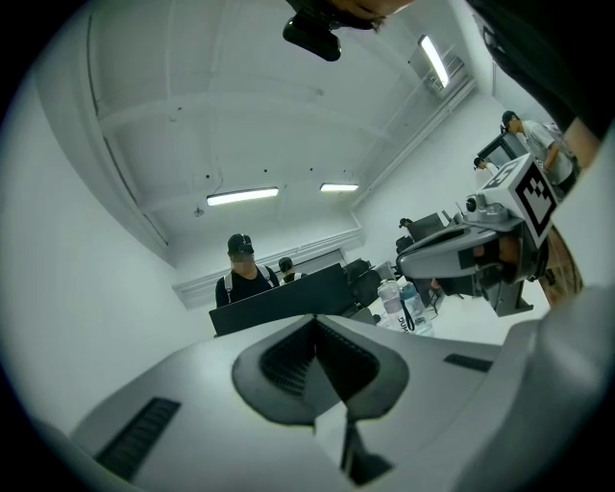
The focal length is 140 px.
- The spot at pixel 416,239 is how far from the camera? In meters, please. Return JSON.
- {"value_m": 0.551}
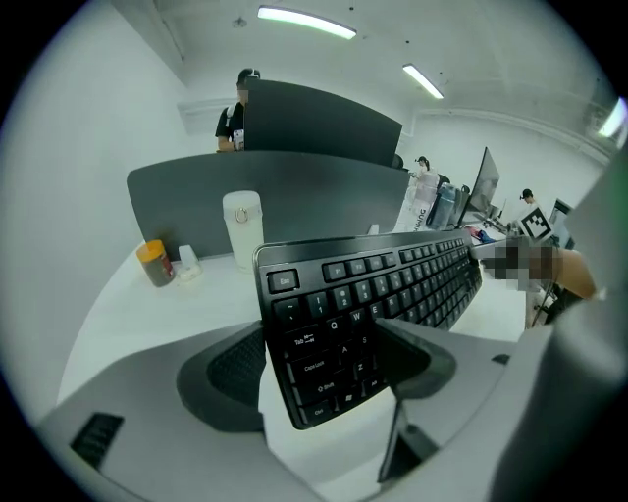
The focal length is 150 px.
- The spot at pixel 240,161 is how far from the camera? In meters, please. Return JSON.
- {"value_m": 0.254}
